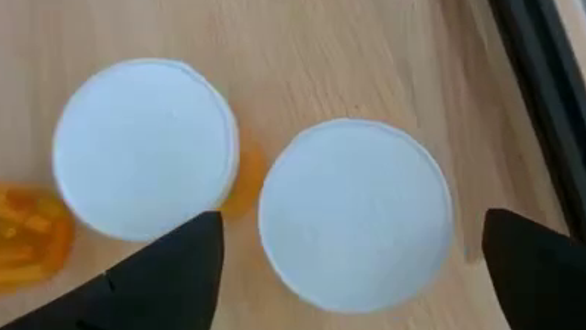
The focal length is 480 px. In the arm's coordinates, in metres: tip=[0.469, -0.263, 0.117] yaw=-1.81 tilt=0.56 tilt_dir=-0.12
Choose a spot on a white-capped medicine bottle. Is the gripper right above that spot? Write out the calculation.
White-capped medicine bottle: at (354, 232)
Going straight down, the gripper lands at: (366, 235)
Error right in the image ≈ -0.003 m
Error up in the image ≈ 0.000 m
Image right, in the arm's axes = (cos(yaw), sin(yaw)) = (cos(-1.81), sin(-1.81)) = (-0.237, -0.972)
Image up, in the arm's axes = (-sin(yaw), cos(yaw)) = (0.972, -0.237)
Move = error right * image right + error up * image up = -0.003 * (-0.237, -0.972) + 0.000 * (0.972, -0.237) = (0.001, 0.003) m
Goal = tip + move = (0.469, -0.263) + (0.001, 0.003) = (0.470, -0.260) m
Distance to move = sqrt(0.001^2 + 0.003^2) = 0.003 m
Lined up (within 0.02 m)? 0.003 < 0.02, so yes
